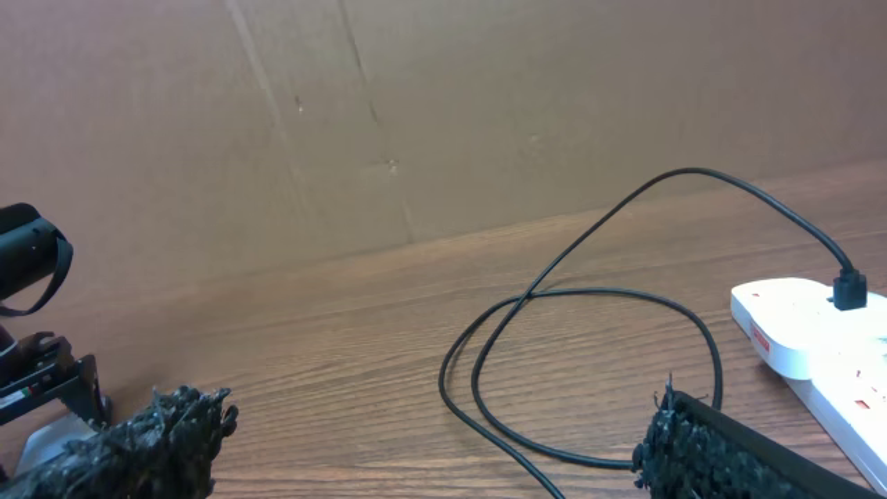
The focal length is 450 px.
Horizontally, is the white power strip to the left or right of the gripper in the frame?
right

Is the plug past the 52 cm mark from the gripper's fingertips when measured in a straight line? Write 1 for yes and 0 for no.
0

